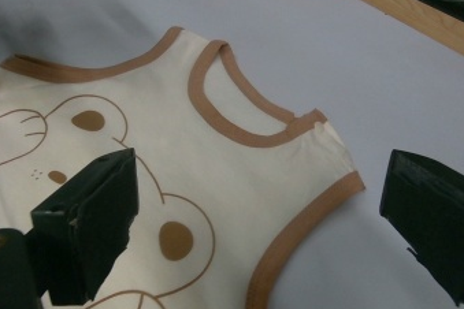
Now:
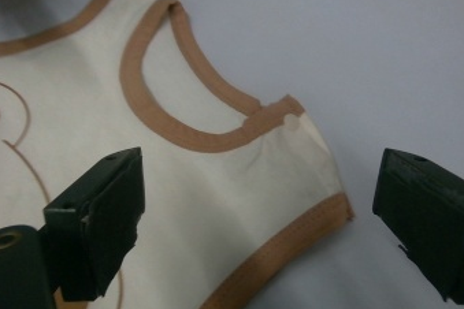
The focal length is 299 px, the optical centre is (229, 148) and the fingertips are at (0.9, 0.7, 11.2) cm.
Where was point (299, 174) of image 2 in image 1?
[328, 159]
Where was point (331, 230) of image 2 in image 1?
[350, 195]
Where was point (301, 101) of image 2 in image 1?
[325, 113]
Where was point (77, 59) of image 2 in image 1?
[155, 82]
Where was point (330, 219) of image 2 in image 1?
[348, 189]
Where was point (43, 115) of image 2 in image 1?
[136, 121]
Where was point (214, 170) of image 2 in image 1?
[267, 159]
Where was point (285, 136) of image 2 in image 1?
[316, 135]
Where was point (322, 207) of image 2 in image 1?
[342, 181]
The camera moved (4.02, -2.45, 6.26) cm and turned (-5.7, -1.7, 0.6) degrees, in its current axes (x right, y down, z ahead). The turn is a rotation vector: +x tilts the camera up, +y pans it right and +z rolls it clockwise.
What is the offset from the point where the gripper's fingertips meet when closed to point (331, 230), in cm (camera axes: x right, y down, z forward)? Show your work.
In image 1: (350, 195)
Lens distortion: small
With the camera's turn undone = (350, 195) rotated by (5.7, 1.7, -0.6) degrees = (359, 164)
Disparity in y = 164 - 230 = -66 px
Pixels from centre = 164 - 148 = 16 px
Depth = (focal length * move down - pixels from centre * move ahead) / disparity = (299 * (-2.45) - 16 * 6.26) / (-66) = (-732.55 - 100.16) / (-66) = -832.71 / (-66) = 12.6 cm
Right of the camera = (x - centre x) * depth / focal length = (331 - 229) * 12.6 / 299 = 4.3 cm
Down from the camera = (y - centre y) * depth / focal length = (230 - 148) * 12.6 / 299 = 3.5 cm
From the fingertips = (right, down, depth) - fingertips = (4.3, 3.5, 12.6) - (0.9, 0.7, 11.2) = (3.4, 2.8, 1.4) cm
Between the fingers? no
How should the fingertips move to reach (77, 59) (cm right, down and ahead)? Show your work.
In image 1: (155, 82)
Lens distortion: small
With the camera's turn undone = (155, 82) rotated by (5.7, 1.7, -0.6) degrees = (162, 51)
Disparity in x = 162 - 77 = 85 px
Pixels from centre = 162 - 229 = -67 px
Depth = (focal length * move right - pixels from centre * move ahead) / disparity = (299 * 4.02 - (-67) * 6.26) / 85 = (1201.98 - (-419.42)) / 85 = 1621.4 / 85 = 19.1 cm
Right of the camera = (x - centre x) * depth / focal length = (77 - 229) * 19.1 / 299 = -9.7 cm
Down from the camera = (y - centre y) * depth / focal length = (59 - 148) * 19.1 / 299 = -5.7 cm
From the fingertips = (right, down, depth) - fingertips = (-9.7, -5.7, 19.1) - (0.9, 0.7, 11.2) = (-10.6, -6.4, 7.9) cm
Between the fingers? no
